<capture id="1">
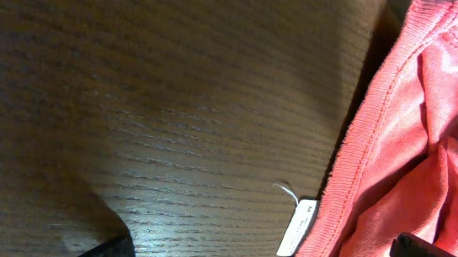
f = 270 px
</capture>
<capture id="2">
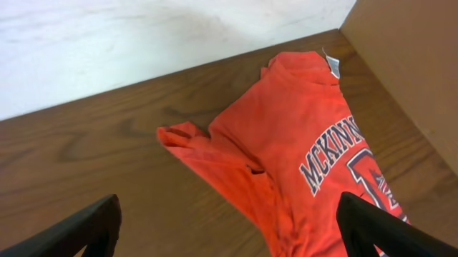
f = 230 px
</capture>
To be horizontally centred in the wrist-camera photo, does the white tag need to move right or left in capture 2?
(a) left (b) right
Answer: a
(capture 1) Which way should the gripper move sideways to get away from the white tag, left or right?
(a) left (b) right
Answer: a
